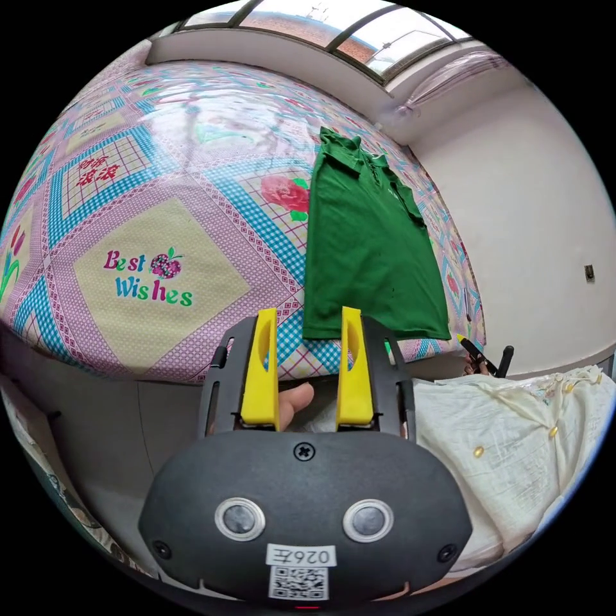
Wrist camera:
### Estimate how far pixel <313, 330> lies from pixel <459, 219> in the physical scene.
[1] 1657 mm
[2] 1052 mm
[1]

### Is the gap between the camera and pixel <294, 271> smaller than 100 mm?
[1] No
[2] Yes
[1]

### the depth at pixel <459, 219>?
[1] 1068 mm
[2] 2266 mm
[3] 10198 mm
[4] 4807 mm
[1]

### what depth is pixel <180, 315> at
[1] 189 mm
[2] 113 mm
[1]

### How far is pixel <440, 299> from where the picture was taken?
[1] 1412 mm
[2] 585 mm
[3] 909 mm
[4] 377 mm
[2]

